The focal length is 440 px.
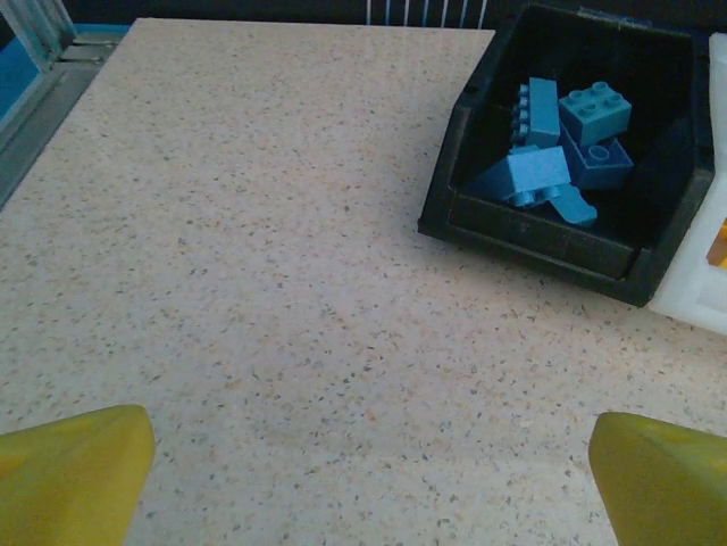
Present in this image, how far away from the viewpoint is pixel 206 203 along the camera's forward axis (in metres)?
0.287

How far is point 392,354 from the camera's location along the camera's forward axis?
22.7 centimetres

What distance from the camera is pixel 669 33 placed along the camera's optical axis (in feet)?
0.884

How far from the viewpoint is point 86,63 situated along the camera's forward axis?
422mm

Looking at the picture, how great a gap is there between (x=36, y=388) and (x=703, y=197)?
1.069ft

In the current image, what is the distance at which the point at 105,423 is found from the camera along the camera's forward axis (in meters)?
0.081

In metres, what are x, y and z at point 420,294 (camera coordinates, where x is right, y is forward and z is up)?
(0.032, 0.249, -0.012)

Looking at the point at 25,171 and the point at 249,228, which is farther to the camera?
the point at 25,171

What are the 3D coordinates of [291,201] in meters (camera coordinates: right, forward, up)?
(-0.047, 0.289, 0.046)

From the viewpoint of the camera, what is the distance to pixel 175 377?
0.218m

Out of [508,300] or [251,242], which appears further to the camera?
[251,242]

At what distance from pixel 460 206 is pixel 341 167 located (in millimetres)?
109

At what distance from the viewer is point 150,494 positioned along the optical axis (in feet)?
0.614

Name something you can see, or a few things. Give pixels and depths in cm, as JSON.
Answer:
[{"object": "metal frame rail", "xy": [46, 47], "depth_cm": 43.7}, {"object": "white bin", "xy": [699, 300], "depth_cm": 20.3}, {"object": "black bin", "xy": [534, 233], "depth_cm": 22.4}]

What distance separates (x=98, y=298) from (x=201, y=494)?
0.412ft

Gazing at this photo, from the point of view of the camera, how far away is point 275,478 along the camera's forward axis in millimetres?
192

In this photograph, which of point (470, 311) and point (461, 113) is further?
point (470, 311)

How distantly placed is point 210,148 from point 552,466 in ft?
0.953
